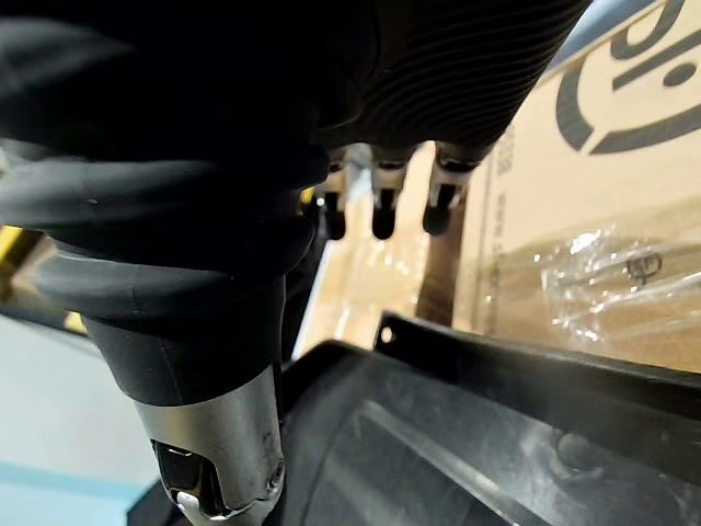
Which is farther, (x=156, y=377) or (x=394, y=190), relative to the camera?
(x=394, y=190)

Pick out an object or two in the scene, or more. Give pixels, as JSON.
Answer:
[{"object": "cardboard box", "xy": [612, 219]}]

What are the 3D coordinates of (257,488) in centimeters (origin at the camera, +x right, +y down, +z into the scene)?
(-2.4, 6.2, 9.7)

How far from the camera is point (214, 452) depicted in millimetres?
86

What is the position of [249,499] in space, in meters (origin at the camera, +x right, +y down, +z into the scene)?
(-0.027, 0.064, 0.096)

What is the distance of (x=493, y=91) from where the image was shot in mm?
85

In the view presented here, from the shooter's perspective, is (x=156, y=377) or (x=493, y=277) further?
(x=493, y=277)

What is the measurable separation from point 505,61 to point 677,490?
149 millimetres

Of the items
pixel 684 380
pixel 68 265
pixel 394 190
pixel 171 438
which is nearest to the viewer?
pixel 68 265

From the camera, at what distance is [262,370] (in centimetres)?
8.5

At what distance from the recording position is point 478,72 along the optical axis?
0.078 m

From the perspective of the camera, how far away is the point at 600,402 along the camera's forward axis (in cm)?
13.5

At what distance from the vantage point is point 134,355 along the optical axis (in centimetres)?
6.9

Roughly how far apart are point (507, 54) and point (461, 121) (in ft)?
0.065

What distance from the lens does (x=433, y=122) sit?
0.302 feet

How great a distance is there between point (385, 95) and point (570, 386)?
5.75 inches

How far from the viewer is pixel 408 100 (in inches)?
3.22

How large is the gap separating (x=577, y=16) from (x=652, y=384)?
117mm
